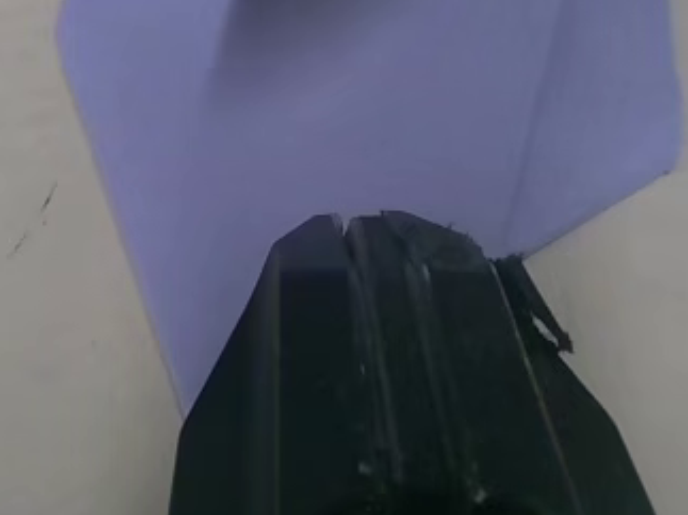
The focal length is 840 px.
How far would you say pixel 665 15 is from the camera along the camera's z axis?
0.12 meters

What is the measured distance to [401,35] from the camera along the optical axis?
4.22 inches

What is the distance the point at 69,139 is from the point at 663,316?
0.08m

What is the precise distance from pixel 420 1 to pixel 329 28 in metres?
0.01

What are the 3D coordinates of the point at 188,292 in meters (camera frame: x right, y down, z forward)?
(-0.018, 0.004, 0.096)

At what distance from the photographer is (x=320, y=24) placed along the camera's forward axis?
0.353ft

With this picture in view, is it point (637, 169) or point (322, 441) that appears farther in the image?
point (637, 169)

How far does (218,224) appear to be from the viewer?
0.10m

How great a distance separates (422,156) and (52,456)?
5.6 cm

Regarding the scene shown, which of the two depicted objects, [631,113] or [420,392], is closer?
[420,392]

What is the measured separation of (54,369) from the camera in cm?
10.0

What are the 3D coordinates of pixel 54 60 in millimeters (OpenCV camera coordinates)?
(-41, -28, 115)

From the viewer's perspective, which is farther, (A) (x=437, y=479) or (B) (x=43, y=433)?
(B) (x=43, y=433)

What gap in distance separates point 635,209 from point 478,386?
0.05 m

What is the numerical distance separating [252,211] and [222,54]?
0.02 metres

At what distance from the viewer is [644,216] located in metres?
0.11

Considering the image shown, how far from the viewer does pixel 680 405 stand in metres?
0.10

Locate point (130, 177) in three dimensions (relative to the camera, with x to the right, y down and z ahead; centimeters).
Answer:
(-2.6, -1.0, 10.2)

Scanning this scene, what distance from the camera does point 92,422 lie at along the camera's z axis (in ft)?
0.32

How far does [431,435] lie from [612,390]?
1.75 inches

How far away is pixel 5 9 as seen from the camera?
12.5 cm
